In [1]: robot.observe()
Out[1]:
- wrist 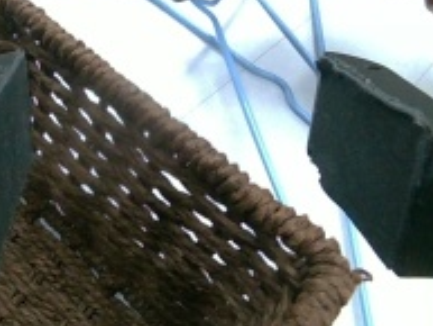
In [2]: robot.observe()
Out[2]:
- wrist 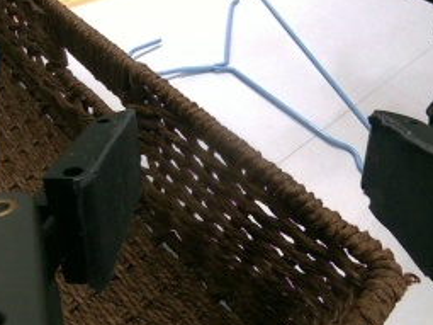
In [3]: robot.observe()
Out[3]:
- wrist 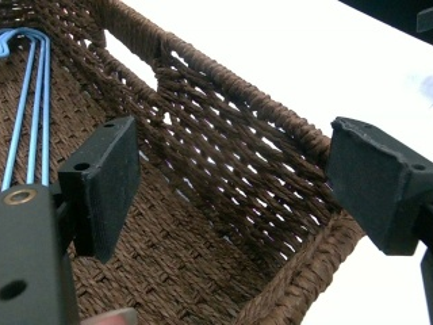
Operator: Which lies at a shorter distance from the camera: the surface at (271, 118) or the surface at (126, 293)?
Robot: the surface at (271, 118)
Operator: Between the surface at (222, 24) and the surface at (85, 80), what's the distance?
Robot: 242mm
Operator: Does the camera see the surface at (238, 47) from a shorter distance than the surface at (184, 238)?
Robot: no
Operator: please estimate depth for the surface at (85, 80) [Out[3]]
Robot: 300mm
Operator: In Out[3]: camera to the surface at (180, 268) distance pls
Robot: 197mm
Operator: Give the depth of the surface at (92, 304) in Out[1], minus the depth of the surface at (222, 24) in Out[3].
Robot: -228mm
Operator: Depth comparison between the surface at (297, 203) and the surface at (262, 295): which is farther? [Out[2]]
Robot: the surface at (262, 295)
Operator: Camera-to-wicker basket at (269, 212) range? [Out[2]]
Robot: 158mm
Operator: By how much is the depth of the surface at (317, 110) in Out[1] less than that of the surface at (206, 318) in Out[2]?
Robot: 96mm
